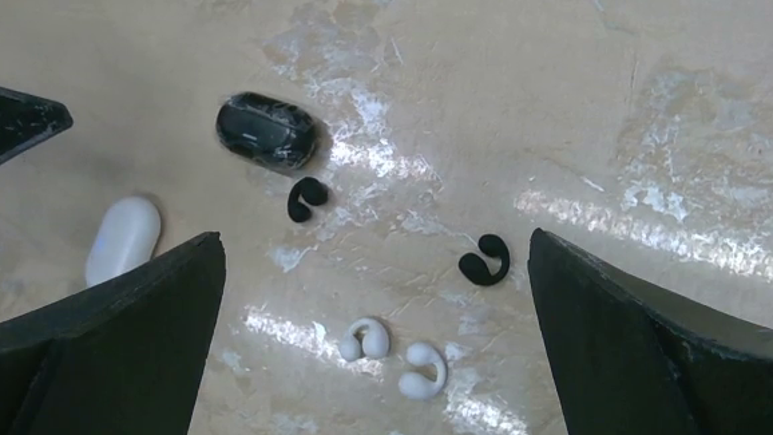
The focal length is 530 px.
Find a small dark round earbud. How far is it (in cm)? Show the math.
Location: (474, 268)
Opposite edges: (470, 280), (505, 243)
Size in pixels = sqrt((505 - 470)**2 + (280 - 243)**2) = 51 px
Actual size ~ 2.6 cm
Depth = focal length * actual size / size in pixels = 530 * 2.6 / 51 = 27.0 cm
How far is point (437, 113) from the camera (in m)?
0.300
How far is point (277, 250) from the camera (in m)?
0.316
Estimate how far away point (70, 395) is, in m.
0.075
